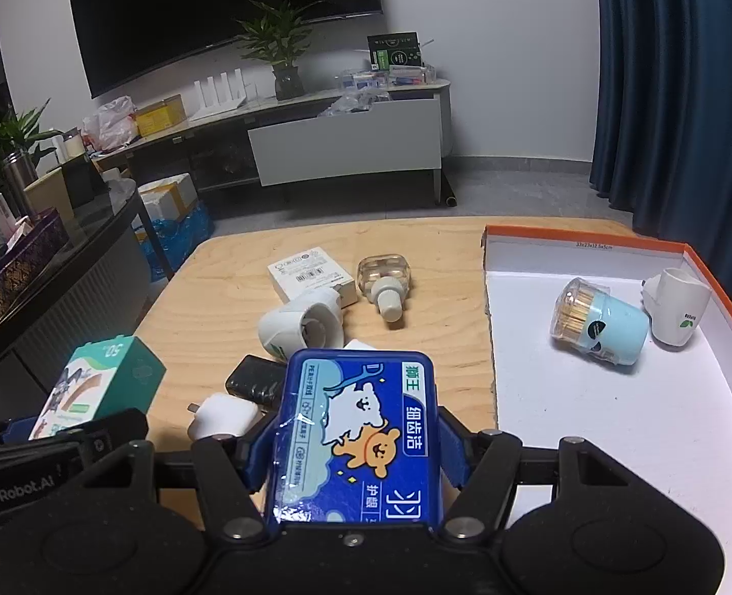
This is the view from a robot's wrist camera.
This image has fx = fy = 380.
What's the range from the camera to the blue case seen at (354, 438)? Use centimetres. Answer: 10.4 centimetres
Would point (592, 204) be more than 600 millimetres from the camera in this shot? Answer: yep
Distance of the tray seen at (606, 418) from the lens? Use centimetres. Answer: 20.9 centimetres
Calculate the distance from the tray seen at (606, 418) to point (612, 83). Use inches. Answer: 57.6 inches
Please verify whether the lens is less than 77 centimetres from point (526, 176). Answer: nope
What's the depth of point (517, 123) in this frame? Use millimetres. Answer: 1446 millimetres
